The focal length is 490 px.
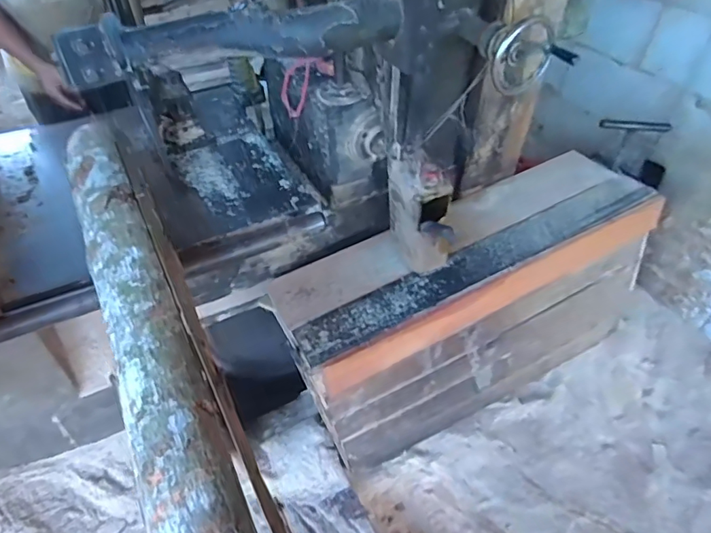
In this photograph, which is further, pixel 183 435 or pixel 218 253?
pixel 218 253

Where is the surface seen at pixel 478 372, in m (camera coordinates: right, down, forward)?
(0.375, 0.323, 1.509)

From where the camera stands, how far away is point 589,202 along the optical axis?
144.3 cm

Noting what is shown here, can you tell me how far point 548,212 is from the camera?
4.629ft

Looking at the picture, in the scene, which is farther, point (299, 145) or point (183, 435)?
point (299, 145)

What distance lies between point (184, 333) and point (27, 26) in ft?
4.168

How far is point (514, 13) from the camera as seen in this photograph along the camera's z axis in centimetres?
108.8

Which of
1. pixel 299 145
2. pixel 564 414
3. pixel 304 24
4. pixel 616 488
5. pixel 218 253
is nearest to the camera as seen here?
pixel 304 24

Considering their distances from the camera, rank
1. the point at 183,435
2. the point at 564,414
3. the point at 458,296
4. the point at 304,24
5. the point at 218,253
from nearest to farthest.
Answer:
the point at 183,435, the point at 304,24, the point at 218,253, the point at 458,296, the point at 564,414

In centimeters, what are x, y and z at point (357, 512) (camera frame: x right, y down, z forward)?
(0.5, 70.1, 140.8)

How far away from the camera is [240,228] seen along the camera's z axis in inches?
42.94

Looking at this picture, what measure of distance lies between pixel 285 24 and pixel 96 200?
470 mm

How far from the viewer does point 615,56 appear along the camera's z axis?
1669mm

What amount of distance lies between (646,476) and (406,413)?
83.0 centimetres

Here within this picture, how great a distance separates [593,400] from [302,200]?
1.352 meters

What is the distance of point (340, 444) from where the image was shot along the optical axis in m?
1.376

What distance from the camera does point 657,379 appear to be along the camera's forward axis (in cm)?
177.0

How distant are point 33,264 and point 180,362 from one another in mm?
508

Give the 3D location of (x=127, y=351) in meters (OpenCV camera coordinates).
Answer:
(-0.328, 0.122, 0.711)

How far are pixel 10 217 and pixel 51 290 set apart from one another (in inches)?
10.60

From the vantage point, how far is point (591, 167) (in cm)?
151.7

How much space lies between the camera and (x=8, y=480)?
1.234 metres

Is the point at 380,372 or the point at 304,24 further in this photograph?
the point at 380,372
